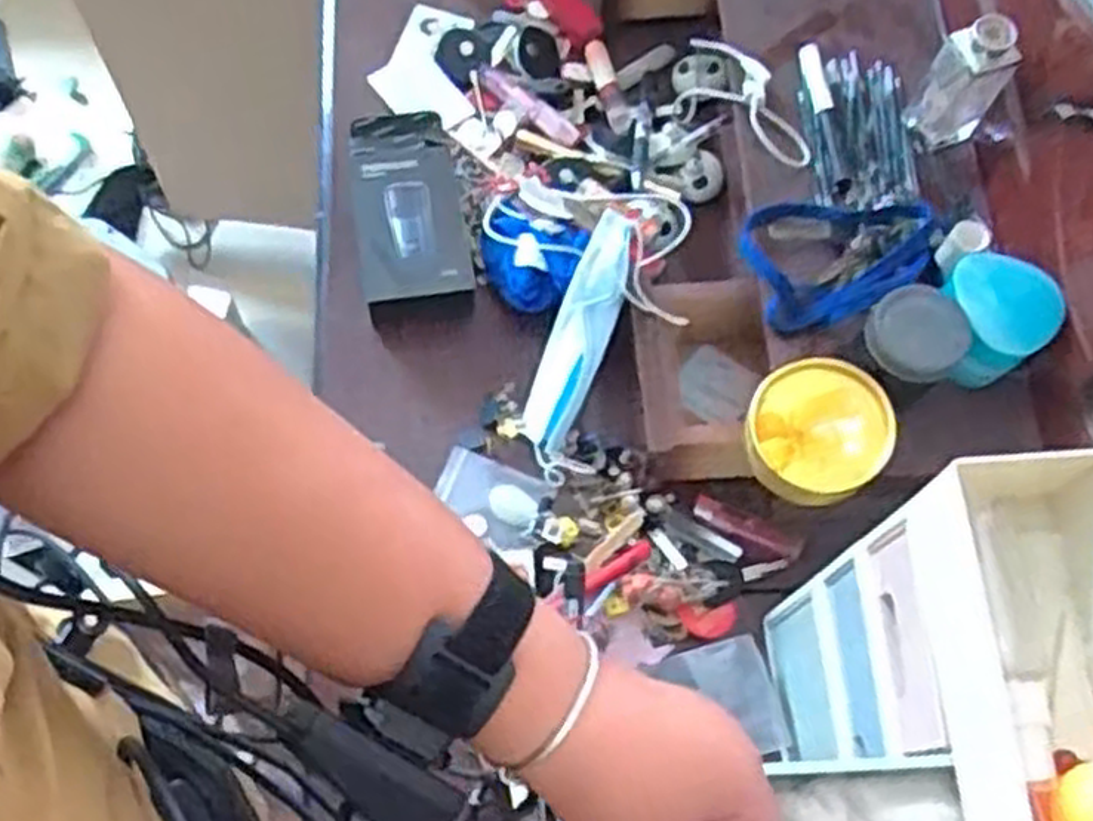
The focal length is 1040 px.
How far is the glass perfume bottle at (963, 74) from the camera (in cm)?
68.8
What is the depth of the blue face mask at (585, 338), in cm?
72.8
